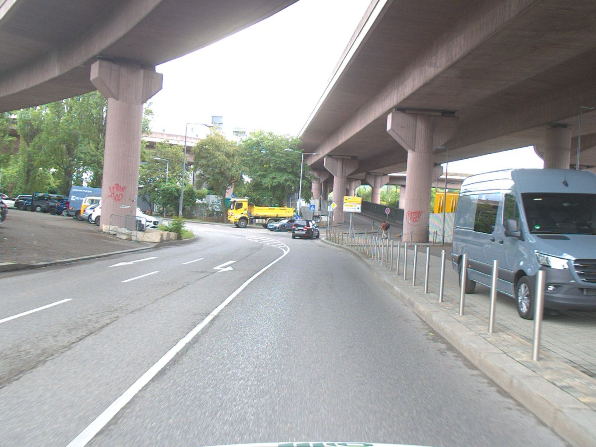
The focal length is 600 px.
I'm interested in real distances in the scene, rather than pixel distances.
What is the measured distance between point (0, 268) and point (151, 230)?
68.4 ft

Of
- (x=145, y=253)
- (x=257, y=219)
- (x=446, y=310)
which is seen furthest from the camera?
(x=257, y=219)

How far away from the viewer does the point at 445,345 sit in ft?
24.9

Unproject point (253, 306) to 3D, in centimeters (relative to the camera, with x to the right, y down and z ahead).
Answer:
(-78, 139, 1058)

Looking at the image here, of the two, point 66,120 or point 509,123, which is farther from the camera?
point 66,120

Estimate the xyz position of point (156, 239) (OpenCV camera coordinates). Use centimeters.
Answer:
(-704, 76, 2990)

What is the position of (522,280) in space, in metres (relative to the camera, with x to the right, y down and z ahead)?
(3.88, 0.94, 10.42)

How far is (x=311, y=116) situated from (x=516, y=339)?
229 ft

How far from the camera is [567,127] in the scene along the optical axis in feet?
169

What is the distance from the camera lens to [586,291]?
364 inches

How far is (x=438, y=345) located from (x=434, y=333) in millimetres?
781

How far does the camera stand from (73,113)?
6746 centimetres

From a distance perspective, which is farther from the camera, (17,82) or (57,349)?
(17,82)

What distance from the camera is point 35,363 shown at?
6.13 meters

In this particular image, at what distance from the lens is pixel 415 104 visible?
44885mm

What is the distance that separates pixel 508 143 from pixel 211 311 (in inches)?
2393

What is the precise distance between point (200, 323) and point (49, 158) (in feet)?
244

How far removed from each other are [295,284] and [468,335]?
7.39 metres

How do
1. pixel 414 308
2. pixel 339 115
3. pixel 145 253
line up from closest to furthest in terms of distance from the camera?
pixel 414 308
pixel 145 253
pixel 339 115

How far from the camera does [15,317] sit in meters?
8.62

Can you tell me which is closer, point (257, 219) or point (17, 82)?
point (17, 82)

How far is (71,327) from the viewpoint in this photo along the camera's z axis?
8.14 meters

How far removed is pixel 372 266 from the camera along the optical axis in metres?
20.5
